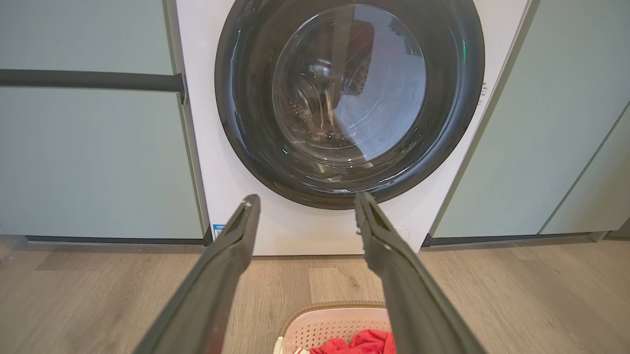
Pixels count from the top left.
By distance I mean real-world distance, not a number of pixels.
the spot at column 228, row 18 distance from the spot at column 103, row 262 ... 73 cm
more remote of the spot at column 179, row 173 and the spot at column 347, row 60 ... the spot at column 179, row 173
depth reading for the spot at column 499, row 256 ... 81 cm
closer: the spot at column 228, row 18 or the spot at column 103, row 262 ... the spot at column 228, row 18
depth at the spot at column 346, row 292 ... 64 cm
